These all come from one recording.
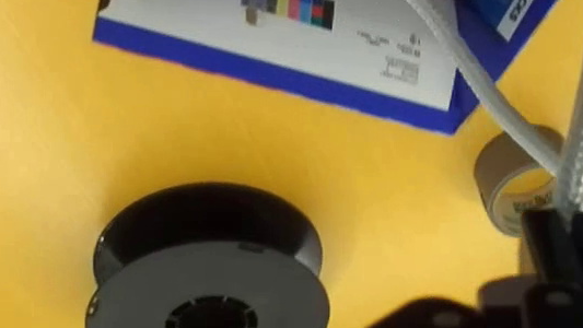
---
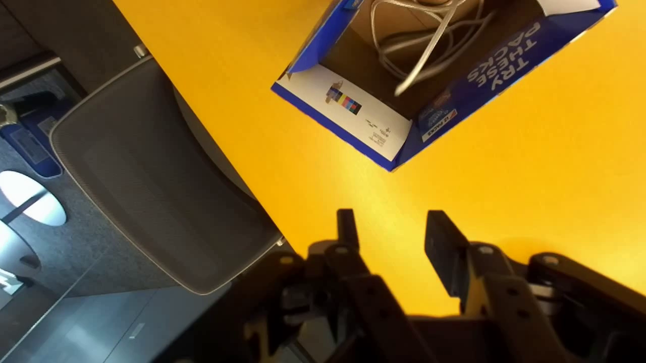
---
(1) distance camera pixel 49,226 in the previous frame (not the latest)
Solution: ~0.706 metres
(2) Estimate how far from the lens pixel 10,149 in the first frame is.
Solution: ~0.649 metres
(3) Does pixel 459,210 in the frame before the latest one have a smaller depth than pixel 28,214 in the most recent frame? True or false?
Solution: True
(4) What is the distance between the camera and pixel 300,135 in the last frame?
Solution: ~0.715 metres
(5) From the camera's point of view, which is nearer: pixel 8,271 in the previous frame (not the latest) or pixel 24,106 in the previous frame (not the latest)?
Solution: Pixel 24,106 in the previous frame (not the latest)
